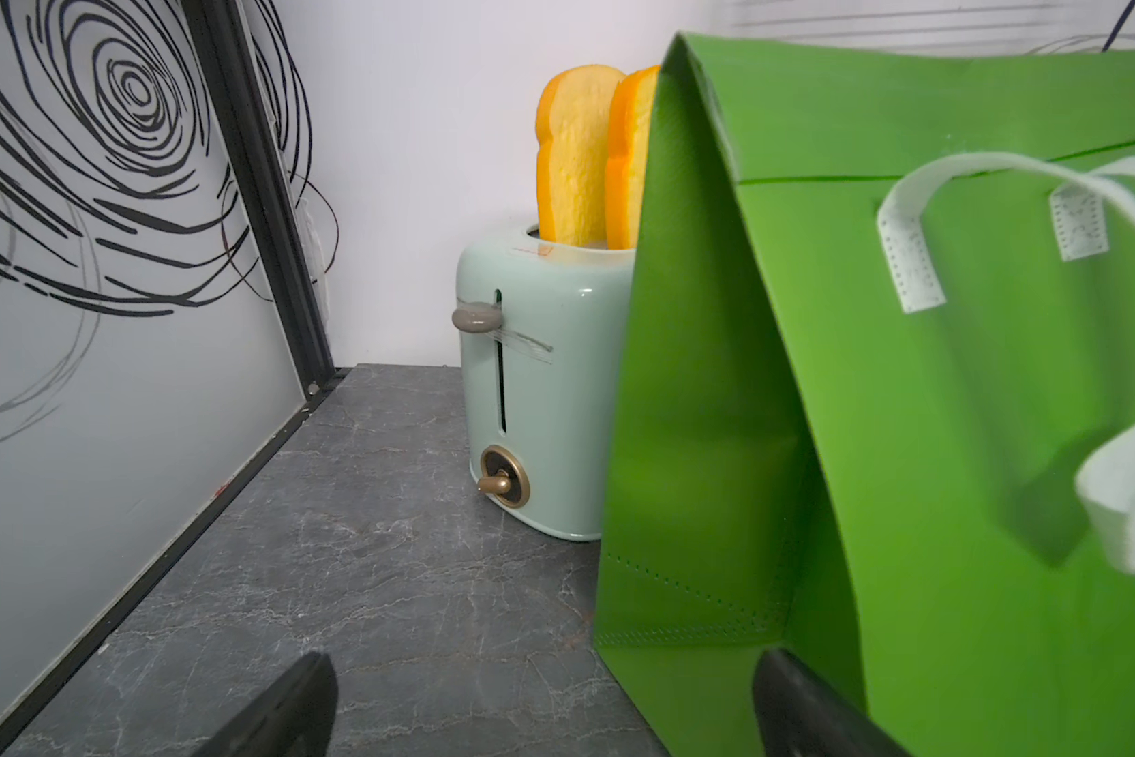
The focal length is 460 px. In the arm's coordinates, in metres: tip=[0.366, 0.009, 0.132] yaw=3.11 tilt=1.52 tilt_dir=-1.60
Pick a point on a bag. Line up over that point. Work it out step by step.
Bag: pixel (862, 436)
Where the gripper would land: below the image
Offset right in the image ≈ 0.070 m
Offset up in the image ≈ 0.027 m
Image right, in the arm's axes = (cos(yaw), sin(yaw)) = (cos(3.11), sin(3.11)) = (-1.000, 0.032)
Image up, in the arm's axes = (-sin(yaw), cos(yaw)) = (-0.032, -1.000)
Move = offset right × image right + offset up × image up = 0.070 × (-1.000, 0.032) + 0.027 × (-0.032, -1.000) = (-0.071, -0.025) m
Target = tip + move = (0.366, 0.009) + (-0.071, -0.025) = (0.295, -0.016) m
Distance to move = √((-0.071)² + (-0.025)²) = 0.075 m
Lined up to begin with (within 0.02 m)? 0.075 ≥ 0.02, so no
